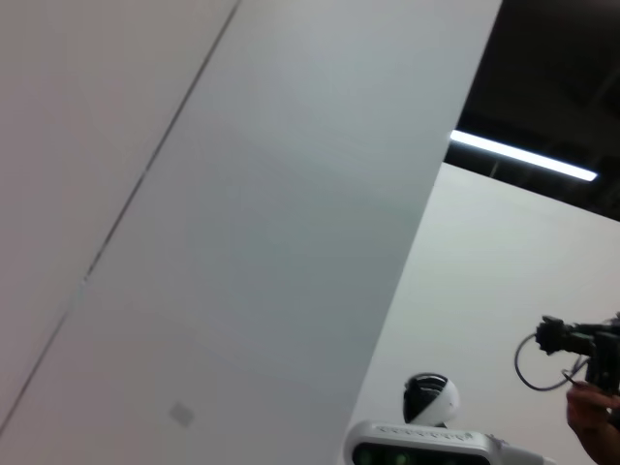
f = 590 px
Depth-wise, which is further back, the spot at pixel (534, 275) or the spot at pixel (455, 72)? Answer in JSON.
Answer:
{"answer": "spot at pixel (534, 275)"}
Now determine: the spot at pixel (124, 365) or the spot at pixel (499, 86), which is farther from the camera? Answer in JSON.
Answer:
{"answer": "spot at pixel (499, 86)"}
What distance is there between the spot at pixel (563, 173) and the spot at pixel (600, 22)? Answer in meters. Answer in JSON.
Answer:
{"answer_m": 1.72}
Can you measure the spot at pixel (499, 86) to the spot at pixel (455, 72)? Answer in meters. Answer in JSON.
Answer:
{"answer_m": 3.53}
what depth is the spot at pixel (563, 173) at
Answer in meters. Answer in JSON.
Answer:
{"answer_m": 4.86}
Distance of the spot at pixel (534, 275) relative to the spot at pixel (507, 91)? Answer in meters. Answer in JSON.
Answer:
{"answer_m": 1.62}
